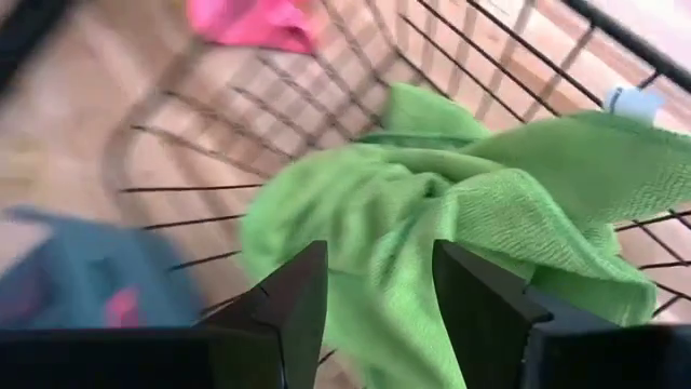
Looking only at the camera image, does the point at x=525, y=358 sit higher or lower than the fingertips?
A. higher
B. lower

B. lower

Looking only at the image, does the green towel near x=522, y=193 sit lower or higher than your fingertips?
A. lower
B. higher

B. higher

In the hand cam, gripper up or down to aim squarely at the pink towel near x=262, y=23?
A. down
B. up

B. up

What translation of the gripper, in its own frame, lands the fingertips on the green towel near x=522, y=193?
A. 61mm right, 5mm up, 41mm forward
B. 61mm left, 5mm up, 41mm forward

A. 61mm right, 5mm up, 41mm forward

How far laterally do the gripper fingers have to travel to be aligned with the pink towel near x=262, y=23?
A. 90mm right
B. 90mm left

B. 90mm left

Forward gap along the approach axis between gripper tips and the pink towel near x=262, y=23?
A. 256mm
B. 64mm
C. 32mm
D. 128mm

A. 256mm

